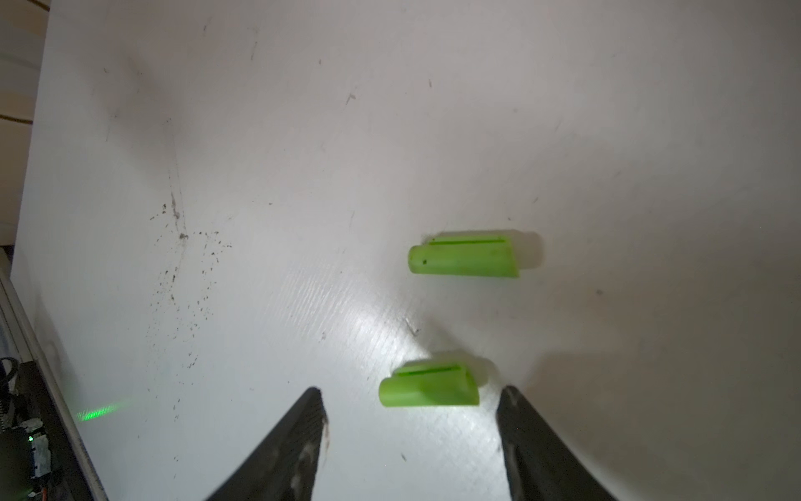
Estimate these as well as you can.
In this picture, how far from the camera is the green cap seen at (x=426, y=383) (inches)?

4.2 in

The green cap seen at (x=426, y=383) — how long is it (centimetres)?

3.9 cm

